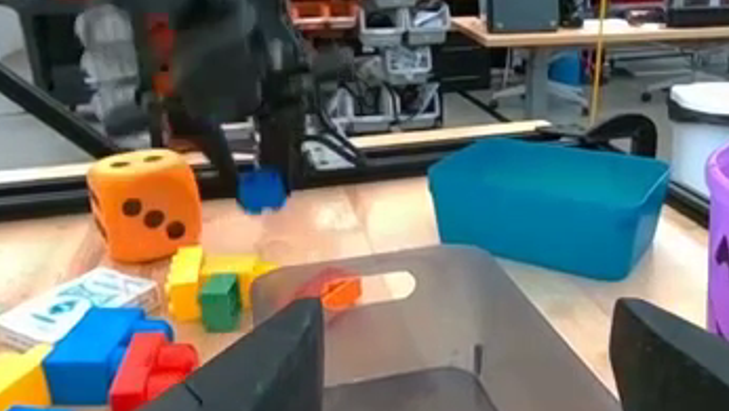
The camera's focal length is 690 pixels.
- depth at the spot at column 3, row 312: 528 millimeters
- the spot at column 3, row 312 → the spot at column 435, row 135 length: 566 millimeters
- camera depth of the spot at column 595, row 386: 273 millimeters
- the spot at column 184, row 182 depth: 591 millimeters
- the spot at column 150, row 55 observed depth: 424 millimeters
